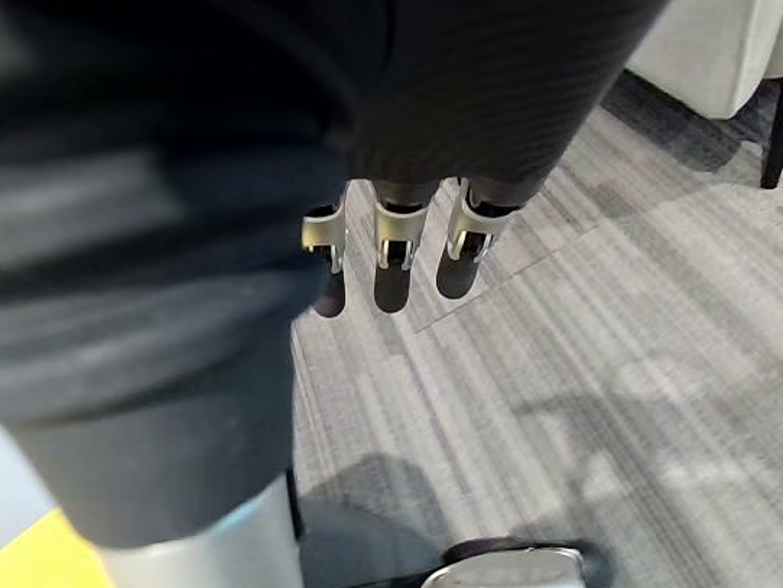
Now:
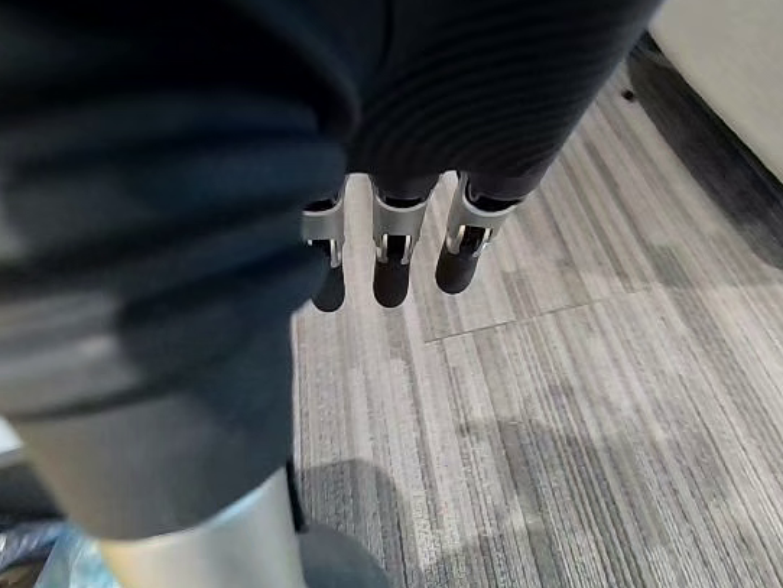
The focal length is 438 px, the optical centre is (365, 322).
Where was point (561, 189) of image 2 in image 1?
hidden
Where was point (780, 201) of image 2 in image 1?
[695, 111]
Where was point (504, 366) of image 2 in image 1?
[490, 332]
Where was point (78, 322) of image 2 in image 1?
on the gripper
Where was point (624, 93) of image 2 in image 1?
hidden
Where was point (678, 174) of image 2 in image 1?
[598, 117]
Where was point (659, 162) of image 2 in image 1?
hidden
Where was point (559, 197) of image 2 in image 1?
hidden
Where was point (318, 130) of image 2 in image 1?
on the gripper
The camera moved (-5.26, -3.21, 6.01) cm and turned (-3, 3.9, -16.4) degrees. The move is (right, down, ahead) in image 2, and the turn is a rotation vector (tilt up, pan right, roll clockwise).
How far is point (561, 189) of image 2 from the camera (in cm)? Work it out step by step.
Same point in image 1: hidden, so can't triangulate
Depth ~ 66.5 cm
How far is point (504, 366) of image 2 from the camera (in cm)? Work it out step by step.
Same point in image 1: (490, 332)
Lens distortion: small
Without the rotation = (490, 332) rotated by (3, -3.9, 16.4) degrees = (454, 339)
Parallax in x = 454 - 504 = -50 px
Pixels from centre = 454 - 365 = 89 px
Depth = (focal length * move right - pixels from centre * move ahead) / parallax = (438 * (-5.26) - 89 * 6.01) / (-50) = (-2303.88 - 534.89) / (-50) = -2838.77 / (-50) = 56.8 cm
